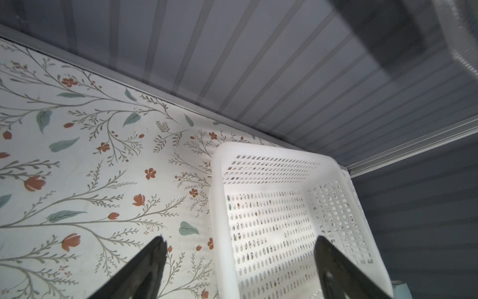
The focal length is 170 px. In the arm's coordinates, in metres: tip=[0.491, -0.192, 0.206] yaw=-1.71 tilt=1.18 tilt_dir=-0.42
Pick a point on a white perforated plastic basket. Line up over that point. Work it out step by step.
White perforated plastic basket: at (282, 198)
Where the gripper would land: (162, 264)
Gap right in the picture ≈ 0.239 m
Gap up in the picture ≈ 0.127 m
Picture right, in the arm's axes = (cos(yaw), sin(yaw)) = (cos(-1.71), sin(-1.71)) = (-0.139, -0.990)
Picture up, in the arm's axes = (-sin(yaw), cos(yaw)) = (0.990, -0.139)
Move = gap right × picture right + gap up × picture up = 0.239 × (-0.139, -0.990) + 0.127 × (0.990, -0.139) = (0.093, -0.254) m
Target = tip + move = (0.491, -0.192) + (0.093, -0.254) = (0.584, -0.446) m
Distance to move = √(0.093² + (-0.254)²) = 0.270 m
Lined up before moving (within 0.02 m)? 0.270 ≥ 0.02, so no
